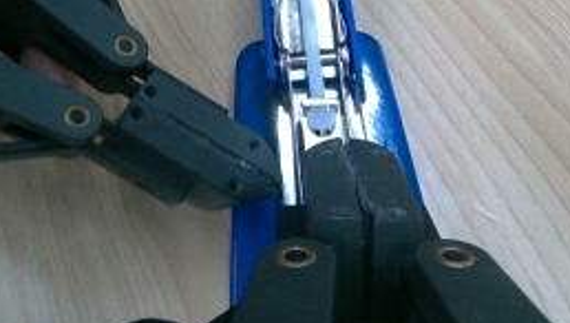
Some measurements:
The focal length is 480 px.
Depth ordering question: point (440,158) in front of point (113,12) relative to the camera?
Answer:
No.
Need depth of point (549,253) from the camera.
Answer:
Approximately 13.4 centimetres.
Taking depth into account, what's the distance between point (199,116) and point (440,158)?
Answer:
Approximately 7.8 centimetres.
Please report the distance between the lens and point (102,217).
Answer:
Approximately 14.8 centimetres.
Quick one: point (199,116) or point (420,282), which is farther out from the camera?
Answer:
Point (199,116).
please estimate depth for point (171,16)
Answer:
Approximately 17.8 centimetres.
